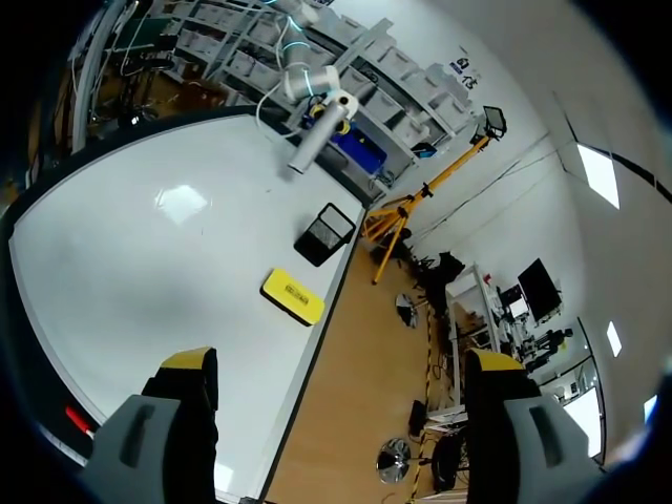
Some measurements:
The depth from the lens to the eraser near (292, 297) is 1 ft.
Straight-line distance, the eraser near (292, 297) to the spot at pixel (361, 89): 6 ft.
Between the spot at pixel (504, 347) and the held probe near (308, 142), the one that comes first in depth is the held probe near (308, 142).
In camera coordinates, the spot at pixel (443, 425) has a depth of 4 ft.
